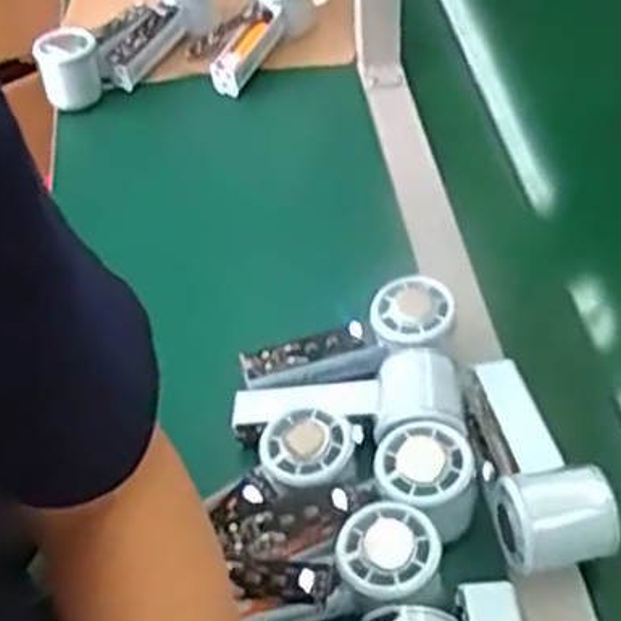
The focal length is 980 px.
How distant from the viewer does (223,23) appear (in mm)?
935

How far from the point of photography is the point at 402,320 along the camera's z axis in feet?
2.149

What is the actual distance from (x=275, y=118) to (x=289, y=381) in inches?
12.78

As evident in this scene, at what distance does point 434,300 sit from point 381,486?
142mm

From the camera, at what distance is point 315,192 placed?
0.818 meters

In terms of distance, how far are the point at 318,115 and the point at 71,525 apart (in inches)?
23.60

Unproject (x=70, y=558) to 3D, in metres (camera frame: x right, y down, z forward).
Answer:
(-0.085, 0.088, 0.348)

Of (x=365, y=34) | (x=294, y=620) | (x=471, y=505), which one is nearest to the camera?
(x=294, y=620)

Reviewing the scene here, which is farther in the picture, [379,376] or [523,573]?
[379,376]

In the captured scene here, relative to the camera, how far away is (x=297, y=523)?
0.572 m

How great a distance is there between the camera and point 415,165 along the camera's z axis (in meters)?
0.877

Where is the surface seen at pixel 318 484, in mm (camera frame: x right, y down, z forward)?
(5, 103, 580)

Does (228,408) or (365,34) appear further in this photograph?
(365,34)

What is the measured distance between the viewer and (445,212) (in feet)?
2.753

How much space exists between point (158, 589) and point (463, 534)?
33.0 centimetres

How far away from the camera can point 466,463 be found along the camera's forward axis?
0.578 meters

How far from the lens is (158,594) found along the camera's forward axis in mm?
342

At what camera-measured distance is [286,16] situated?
3.054ft

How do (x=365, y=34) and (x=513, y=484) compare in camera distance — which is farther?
(x=365, y=34)

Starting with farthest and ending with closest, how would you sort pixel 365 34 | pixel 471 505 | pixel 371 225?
1. pixel 365 34
2. pixel 371 225
3. pixel 471 505

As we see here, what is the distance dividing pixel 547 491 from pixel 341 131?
16.03 inches

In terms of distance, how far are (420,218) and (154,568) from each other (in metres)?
0.566

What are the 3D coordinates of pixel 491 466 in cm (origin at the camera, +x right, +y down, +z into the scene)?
(11.1, 9.6, 60.8)
